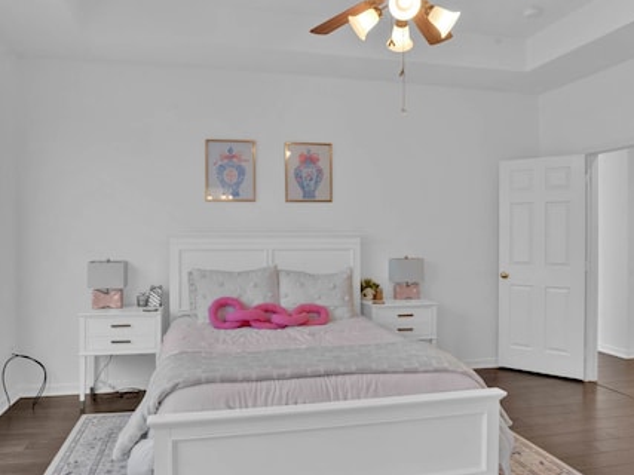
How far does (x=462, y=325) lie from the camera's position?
16.0ft

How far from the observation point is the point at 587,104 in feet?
15.0

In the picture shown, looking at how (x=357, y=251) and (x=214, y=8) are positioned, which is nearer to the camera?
(x=214, y=8)

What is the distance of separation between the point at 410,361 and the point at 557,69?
10.3 feet

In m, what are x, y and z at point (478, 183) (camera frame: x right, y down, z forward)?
(1.55, -0.52, 4.93)

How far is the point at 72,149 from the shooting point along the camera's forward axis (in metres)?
4.06

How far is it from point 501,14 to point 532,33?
518 mm

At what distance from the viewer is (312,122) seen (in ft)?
14.8

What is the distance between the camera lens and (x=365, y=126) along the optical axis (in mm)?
4639

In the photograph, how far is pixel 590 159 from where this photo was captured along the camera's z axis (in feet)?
15.0

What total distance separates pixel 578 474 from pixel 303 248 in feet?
8.28

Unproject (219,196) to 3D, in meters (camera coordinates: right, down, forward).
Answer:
(-0.83, -0.34, 4.32)

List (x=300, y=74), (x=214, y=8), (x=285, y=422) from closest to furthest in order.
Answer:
(x=285, y=422)
(x=214, y=8)
(x=300, y=74)

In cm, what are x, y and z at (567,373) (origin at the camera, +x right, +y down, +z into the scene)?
(220, 119, 451)

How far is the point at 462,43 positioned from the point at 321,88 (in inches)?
48.1

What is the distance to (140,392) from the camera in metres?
4.08

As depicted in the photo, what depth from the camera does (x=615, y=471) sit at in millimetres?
2761

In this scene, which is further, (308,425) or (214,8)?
(214,8)

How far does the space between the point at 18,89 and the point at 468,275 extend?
4154mm

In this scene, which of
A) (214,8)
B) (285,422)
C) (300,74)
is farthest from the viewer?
(300,74)

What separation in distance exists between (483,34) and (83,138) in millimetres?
3375

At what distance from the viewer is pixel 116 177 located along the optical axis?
13.6 feet

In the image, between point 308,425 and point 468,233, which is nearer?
point 308,425
